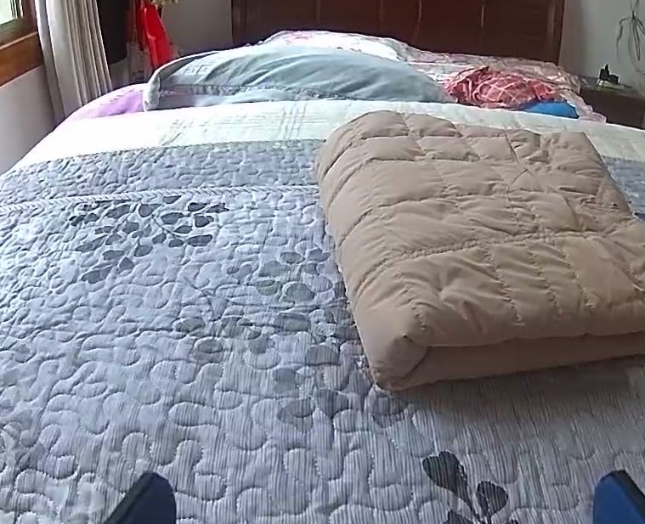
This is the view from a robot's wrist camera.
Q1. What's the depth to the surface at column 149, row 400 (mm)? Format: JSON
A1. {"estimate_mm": 350}

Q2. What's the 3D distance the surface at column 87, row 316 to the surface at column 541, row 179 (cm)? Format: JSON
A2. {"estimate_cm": 41.3}

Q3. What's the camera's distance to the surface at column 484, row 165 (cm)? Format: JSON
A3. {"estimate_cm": 44.1}

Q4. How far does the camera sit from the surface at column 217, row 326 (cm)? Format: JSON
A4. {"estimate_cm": 41.6}

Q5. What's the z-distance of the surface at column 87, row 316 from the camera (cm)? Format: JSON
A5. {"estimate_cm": 43.6}

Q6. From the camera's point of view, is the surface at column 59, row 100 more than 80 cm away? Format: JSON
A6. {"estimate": true}

